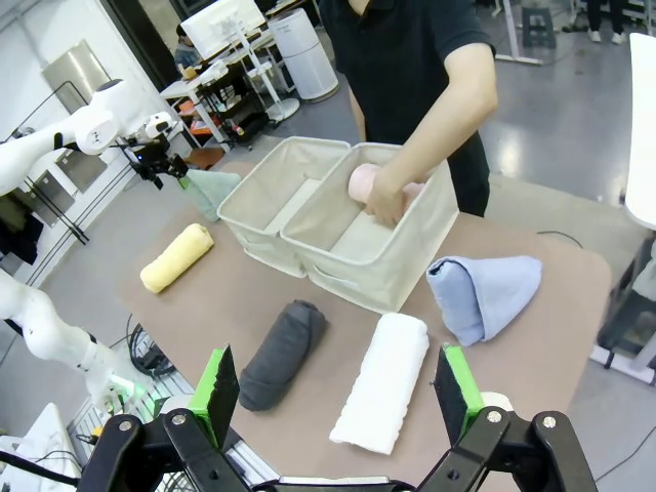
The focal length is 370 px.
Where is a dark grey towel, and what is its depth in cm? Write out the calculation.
Location: (294, 335)
Edge pixels: (262, 345), (298, 369)
Apparent size = sqrt((298 - 262)**2 + (369 - 345)**2) = 43 px
True size ~ 7.5 cm
Distance from the camera = focal length * true size / apparent size = 370 * 7.5 / 43 = 64.5 cm
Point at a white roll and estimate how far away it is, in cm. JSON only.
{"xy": [370, 422], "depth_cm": 46.9}
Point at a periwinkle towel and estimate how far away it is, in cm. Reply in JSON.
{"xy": [482, 294], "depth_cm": 47.0}
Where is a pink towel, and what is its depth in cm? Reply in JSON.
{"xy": [361, 183], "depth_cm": 75.5}
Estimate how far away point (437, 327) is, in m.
0.594
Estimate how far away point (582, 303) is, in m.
0.512
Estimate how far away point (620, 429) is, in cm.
95.7
